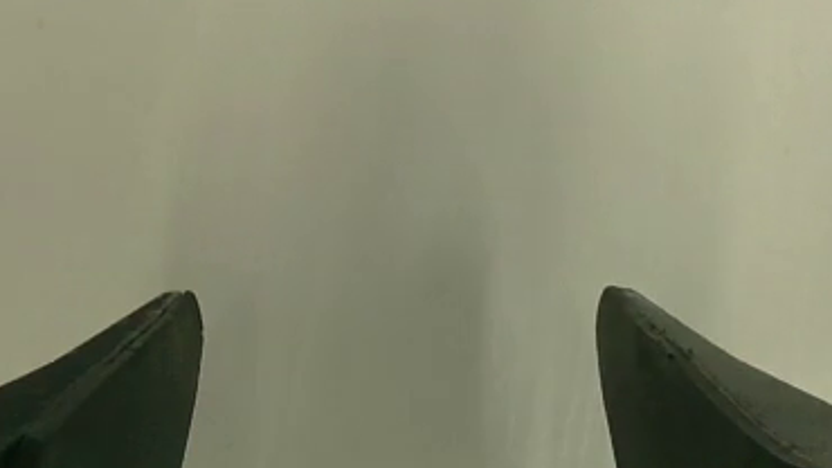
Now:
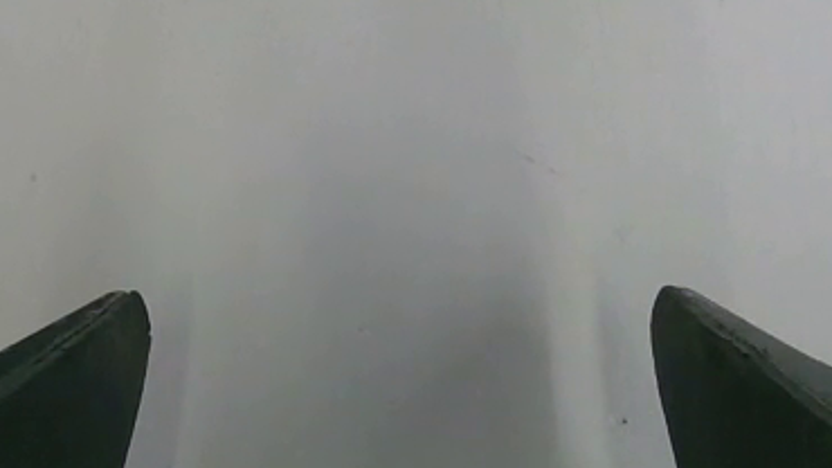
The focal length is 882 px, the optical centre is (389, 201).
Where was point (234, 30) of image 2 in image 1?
out of view
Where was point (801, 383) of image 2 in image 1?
on the gripper
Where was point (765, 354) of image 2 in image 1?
on the gripper
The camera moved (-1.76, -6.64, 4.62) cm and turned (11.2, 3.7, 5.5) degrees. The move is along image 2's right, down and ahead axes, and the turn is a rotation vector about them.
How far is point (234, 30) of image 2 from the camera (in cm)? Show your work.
Match in image 1: out of view, so can't triangulate
Depth ≈ 21.8 cm
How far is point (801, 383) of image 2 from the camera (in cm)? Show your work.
Match in image 1: it moves with the camera, so can't triangulate
Depth ≈ 10.0 cm
